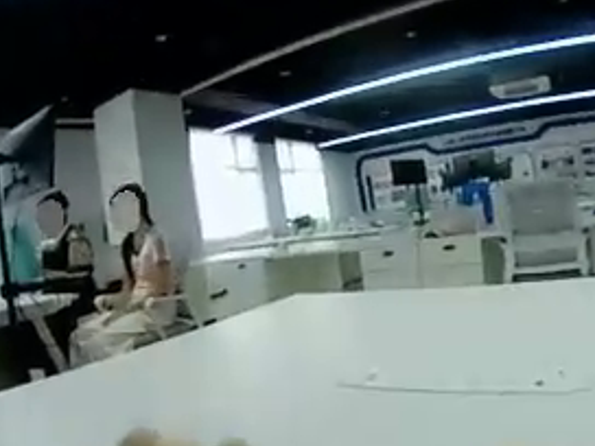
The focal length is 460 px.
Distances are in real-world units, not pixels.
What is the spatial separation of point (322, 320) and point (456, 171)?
5140 mm

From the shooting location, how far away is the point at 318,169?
642.8 cm

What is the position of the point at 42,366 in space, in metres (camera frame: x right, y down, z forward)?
(-1.283, 0.728, 1.999)

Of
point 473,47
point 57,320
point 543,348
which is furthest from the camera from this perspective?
point 473,47

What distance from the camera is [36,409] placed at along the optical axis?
511 mm

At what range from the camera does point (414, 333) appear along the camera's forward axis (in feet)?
2.306

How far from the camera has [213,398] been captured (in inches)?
20.80

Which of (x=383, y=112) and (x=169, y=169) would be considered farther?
(x=383, y=112)

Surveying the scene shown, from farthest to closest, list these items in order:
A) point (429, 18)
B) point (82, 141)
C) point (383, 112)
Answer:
1. point (383, 112)
2. point (82, 141)
3. point (429, 18)

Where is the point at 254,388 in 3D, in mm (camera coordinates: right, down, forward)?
(-51, 209, 554)

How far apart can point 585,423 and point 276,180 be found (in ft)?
19.045

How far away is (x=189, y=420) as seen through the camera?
463mm

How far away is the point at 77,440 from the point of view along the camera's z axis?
41.4 cm

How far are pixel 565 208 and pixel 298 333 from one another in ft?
6.750

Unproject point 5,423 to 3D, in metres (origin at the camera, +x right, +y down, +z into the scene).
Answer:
(-0.366, 0.256, 0.459)

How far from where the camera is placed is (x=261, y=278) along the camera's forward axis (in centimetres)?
334.0

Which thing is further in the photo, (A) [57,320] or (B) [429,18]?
(B) [429,18]

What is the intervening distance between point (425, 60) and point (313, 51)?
4.118 ft

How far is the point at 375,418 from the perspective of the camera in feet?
1.373

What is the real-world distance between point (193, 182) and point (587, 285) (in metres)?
4.557

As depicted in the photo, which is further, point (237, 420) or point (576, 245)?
point (576, 245)

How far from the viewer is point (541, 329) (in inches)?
23.55

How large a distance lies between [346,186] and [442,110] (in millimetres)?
1773
